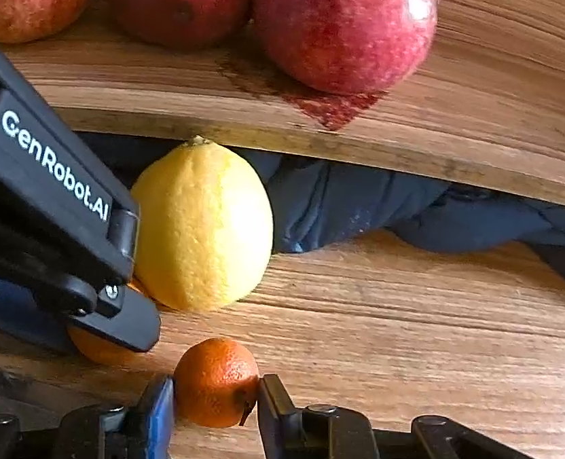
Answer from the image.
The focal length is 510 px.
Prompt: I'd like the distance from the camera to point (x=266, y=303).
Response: Point (x=266, y=303) sits about 207mm away.

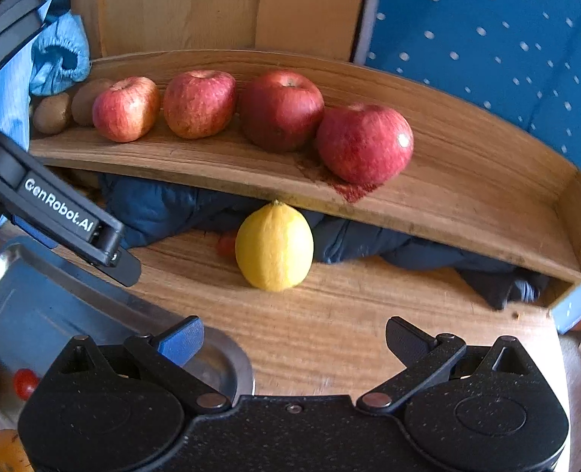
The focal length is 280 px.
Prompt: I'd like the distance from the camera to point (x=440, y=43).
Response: Point (x=440, y=43) sits about 174mm away.

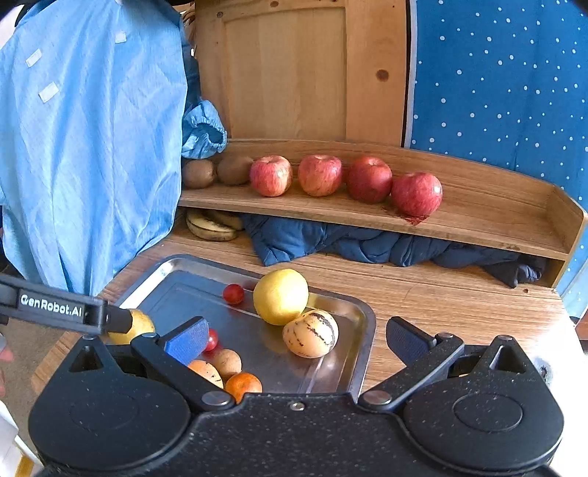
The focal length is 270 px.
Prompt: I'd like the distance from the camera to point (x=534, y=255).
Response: Point (x=534, y=255) sits about 297mm away.

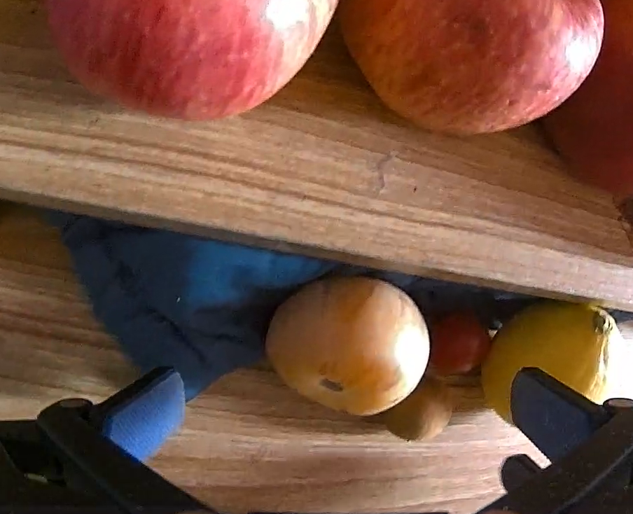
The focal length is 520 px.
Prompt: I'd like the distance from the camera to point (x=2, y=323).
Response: Point (x=2, y=323) sits about 153mm away.

